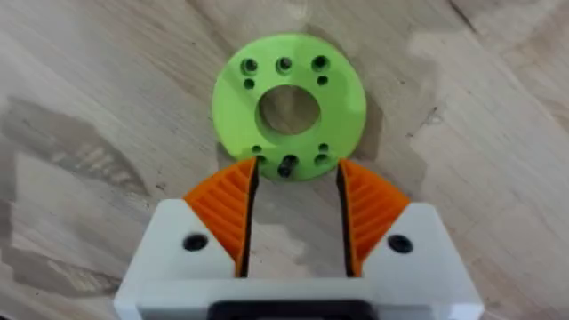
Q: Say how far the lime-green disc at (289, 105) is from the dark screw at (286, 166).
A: About 3.8 centimeters, straight-line.
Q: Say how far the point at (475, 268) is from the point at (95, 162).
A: About 29.4 centimeters, straight-line.
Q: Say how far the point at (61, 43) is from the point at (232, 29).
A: About 10.4 centimeters, straight-line.
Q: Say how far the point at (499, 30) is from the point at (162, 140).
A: About 21.2 centimeters, straight-line.
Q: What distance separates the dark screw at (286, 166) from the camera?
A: 19.4 centimeters, roughly.
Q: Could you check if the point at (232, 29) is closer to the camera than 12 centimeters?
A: No.
